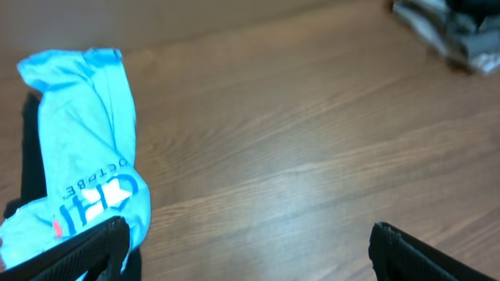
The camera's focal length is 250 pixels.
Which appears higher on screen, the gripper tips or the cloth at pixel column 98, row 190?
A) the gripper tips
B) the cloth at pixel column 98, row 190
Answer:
B)
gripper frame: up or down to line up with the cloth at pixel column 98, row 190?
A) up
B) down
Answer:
B)
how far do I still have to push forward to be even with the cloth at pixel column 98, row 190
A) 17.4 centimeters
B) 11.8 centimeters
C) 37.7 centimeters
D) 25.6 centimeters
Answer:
D)
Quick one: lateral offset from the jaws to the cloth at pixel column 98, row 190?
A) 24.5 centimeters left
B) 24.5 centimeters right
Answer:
A)
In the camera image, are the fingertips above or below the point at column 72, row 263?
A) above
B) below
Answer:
A)
